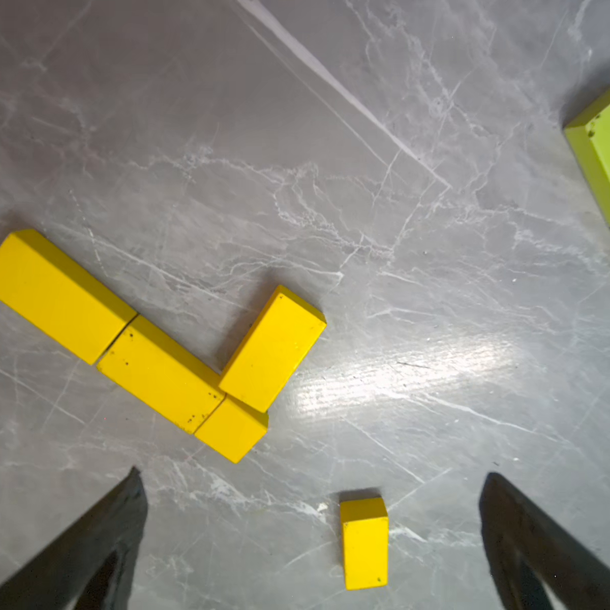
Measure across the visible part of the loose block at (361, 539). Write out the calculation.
True size ≈ 3.2 cm
Edge pixels: (341, 541), (389, 537)
Size in pixels = √((389 - 341)² + (541 - 537)²) = 48 px
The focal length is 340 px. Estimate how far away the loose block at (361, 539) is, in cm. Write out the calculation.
Distance from the camera = focal length · true size / size in pixels = 340 · 3.2 / 48 = 22.7 cm
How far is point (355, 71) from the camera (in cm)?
15.6
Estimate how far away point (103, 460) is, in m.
0.21
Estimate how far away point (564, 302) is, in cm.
20.0
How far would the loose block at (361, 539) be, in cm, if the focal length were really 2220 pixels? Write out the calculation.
Distance from the camera = focal length · true size / size in pixels = 2220 · 3.2 / 48 = 148.0 cm
